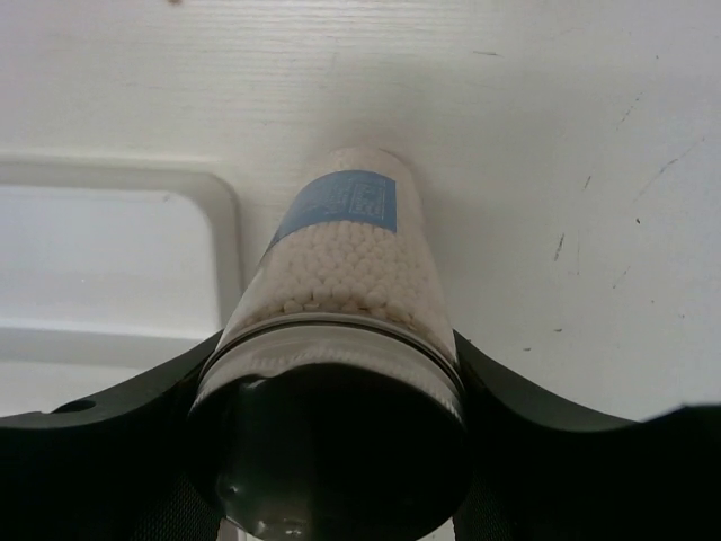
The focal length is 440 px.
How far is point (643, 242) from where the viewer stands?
0.245 metres

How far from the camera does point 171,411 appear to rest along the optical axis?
0.071 meters

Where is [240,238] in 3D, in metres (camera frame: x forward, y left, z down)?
(0.250, 0.068, -0.022)

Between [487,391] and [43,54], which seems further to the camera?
[43,54]

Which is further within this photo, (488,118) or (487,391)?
(488,118)

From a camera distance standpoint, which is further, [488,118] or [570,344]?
[570,344]

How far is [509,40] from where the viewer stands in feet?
0.664

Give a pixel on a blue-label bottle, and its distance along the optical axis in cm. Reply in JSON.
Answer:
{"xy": [339, 254], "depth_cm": 10.9}

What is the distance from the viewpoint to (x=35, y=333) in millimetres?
279

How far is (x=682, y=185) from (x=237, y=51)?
0.776 feet

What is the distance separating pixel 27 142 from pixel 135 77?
0.072 metres

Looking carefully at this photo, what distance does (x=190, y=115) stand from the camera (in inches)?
8.70

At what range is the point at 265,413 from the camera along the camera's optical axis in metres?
0.078

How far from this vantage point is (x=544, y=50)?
0.204m

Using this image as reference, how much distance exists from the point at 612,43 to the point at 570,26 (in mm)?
22

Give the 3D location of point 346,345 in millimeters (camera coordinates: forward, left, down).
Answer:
(80, 3, 12)

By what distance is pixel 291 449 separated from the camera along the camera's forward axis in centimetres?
8.0

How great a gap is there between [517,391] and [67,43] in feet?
0.814
